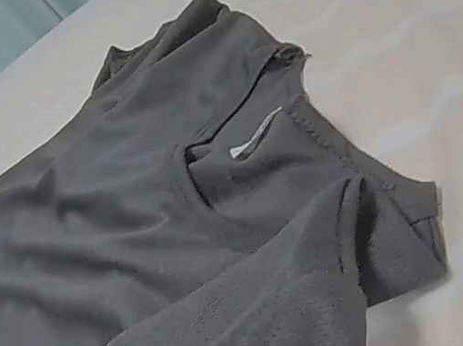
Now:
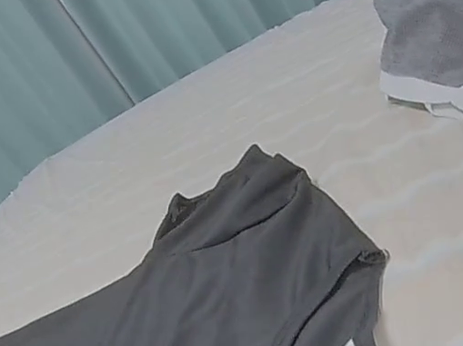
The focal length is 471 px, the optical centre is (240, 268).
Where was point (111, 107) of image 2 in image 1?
[40, 26]
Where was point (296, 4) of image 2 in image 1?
out of view
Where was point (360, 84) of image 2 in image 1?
out of view
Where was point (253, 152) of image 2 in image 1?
[170, 17]
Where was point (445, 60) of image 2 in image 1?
out of view
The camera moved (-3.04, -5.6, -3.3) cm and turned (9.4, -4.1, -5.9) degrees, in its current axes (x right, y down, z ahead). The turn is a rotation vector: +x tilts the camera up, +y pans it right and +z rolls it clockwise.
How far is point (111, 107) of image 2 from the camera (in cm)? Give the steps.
Same point in image 1: (40, 26)
Lens distortion: too large to triangulate
Depth ≈ 182.8 cm
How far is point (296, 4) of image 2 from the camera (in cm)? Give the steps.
Same point in image 1: out of view, so can't triangulate
Depth ≈ 151.6 cm
